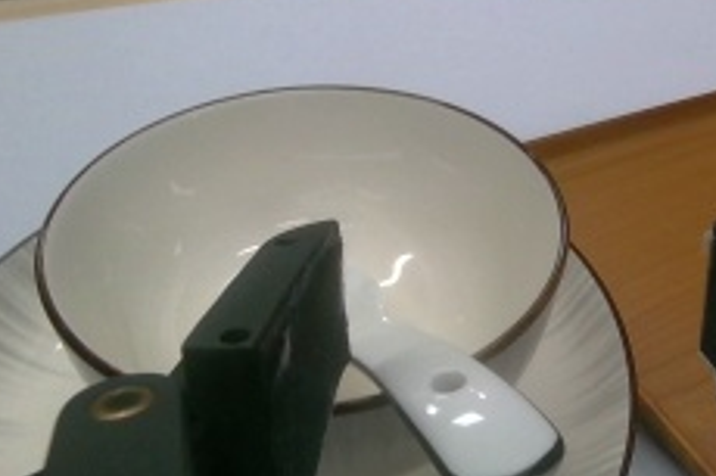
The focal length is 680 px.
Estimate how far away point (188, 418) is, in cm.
6.7
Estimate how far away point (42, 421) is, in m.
0.177
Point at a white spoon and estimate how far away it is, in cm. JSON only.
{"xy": [490, 437], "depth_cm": 9.1}
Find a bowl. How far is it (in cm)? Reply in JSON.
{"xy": [269, 160], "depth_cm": 19.8}
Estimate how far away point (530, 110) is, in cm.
33.4
